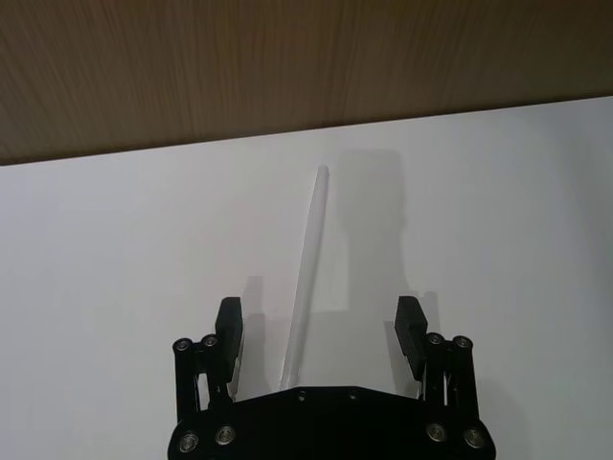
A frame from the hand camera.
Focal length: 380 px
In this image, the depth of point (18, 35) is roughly 214 millimetres.
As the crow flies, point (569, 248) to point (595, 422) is 110 millimetres.
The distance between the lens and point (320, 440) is 101 millimetres.
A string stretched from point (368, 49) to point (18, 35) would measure 227 millimetres.
